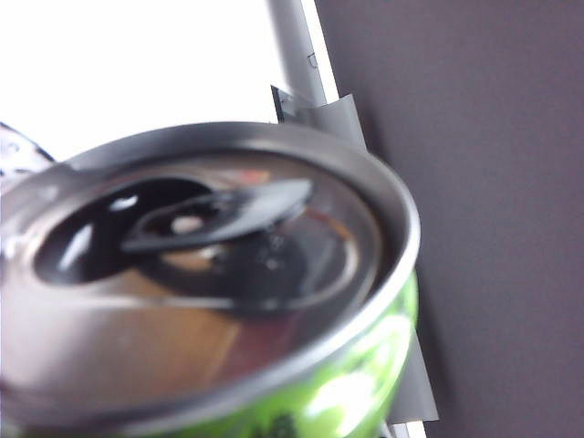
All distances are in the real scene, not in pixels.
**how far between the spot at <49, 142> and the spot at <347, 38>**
41.8 centimeters

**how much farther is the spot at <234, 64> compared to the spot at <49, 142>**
18.4 centimeters

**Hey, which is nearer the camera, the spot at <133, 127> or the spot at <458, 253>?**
the spot at <133, 127>

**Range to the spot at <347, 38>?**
53.7 centimeters

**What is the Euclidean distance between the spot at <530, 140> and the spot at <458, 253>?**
12.9 centimeters

